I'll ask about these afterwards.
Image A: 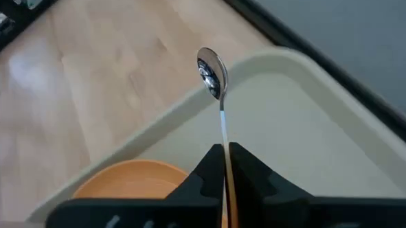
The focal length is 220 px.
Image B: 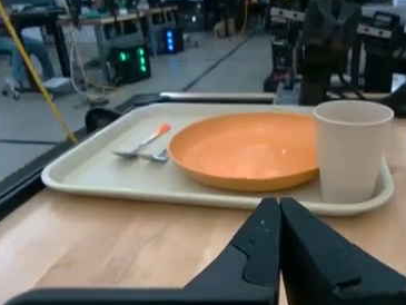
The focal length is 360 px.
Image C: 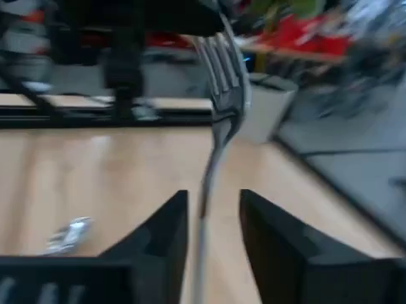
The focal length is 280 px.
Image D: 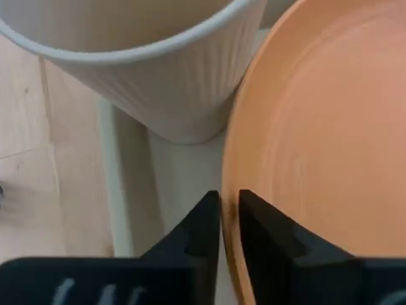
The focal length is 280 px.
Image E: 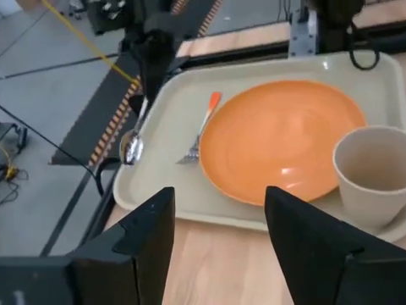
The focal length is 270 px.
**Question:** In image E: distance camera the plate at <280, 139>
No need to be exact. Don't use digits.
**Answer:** Eighteen inches.

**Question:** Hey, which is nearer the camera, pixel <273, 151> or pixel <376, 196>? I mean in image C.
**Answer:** Pixel <273, 151>.

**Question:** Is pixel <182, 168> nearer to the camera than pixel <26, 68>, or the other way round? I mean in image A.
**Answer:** Pixel <182, 168>.

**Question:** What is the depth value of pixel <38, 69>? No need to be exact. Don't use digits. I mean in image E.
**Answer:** One hundred forty-five inches.

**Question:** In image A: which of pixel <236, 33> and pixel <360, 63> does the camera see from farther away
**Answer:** Pixel <236, 33>.

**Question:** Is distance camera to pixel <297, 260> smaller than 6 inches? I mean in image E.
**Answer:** Yes.

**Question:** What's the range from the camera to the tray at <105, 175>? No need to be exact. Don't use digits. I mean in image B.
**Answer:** Twenty-one inches.

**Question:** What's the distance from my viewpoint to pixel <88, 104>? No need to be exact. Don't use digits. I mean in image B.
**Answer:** One hundred sixty-four inches.

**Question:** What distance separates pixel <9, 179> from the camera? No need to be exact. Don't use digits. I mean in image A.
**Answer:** Fifteen inches.

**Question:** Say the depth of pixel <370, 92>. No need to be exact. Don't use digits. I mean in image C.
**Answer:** One hundred forty-eight inches.

